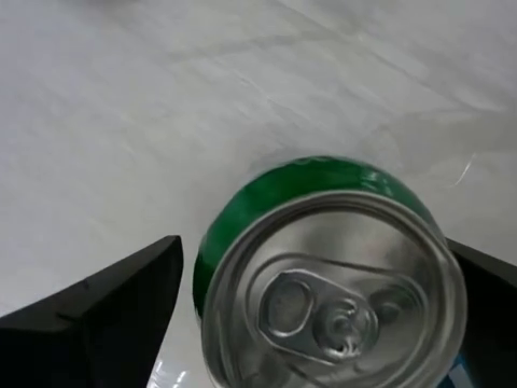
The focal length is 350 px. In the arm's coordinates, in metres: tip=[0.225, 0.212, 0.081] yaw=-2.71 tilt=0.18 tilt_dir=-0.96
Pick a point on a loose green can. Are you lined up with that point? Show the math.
Loose green can: at (332, 286)
Spot straight below the gripper: (309, 254)
Error right in the picture ≈ 0.003 m
Error up in the picture ≈ 0.003 m
Picture right, in the arm's axes = (cos(yaw), sin(yaw)) = (cos(-2.71), sin(-2.71)) = (-0.908, -0.418)
Picture up, in the arm's axes = (-sin(yaw), cos(yaw)) = (0.418, -0.908)
Move = error right × picture right + error up × picture up = 0.003 × (-0.908, -0.418) + 0.003 × (0.418, -0.908) = (-0.001, -0.004) m
New position = tip + move = (0.225, 0.212) + (-0.001, -0.004) = (0.224, 0.208) m
Length of the move = √((-0.001)² + (-0.004)²) = 0.004 m
Lined up (within 0.02 m)? 0.004 < 0.02, so yes
